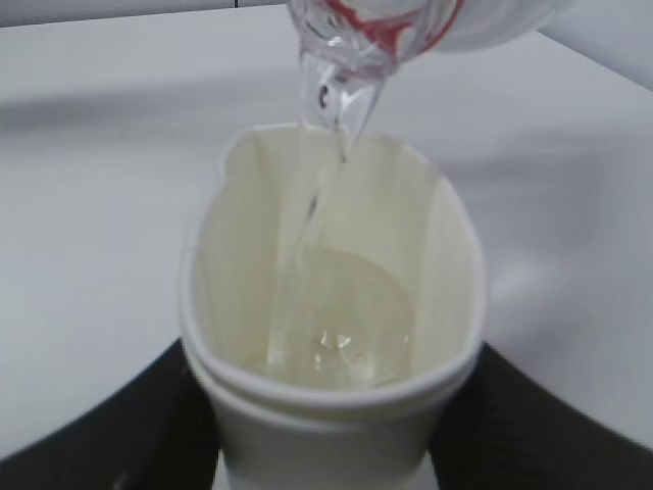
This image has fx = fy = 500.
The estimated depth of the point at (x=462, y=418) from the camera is 8.6 centimetres.
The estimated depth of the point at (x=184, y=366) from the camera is 8.8 centimetres.
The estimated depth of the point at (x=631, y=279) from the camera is 25.0 centimetres.
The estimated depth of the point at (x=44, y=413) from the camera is 19.5 centimetres.
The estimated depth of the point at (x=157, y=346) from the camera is 22.0 centimetres.
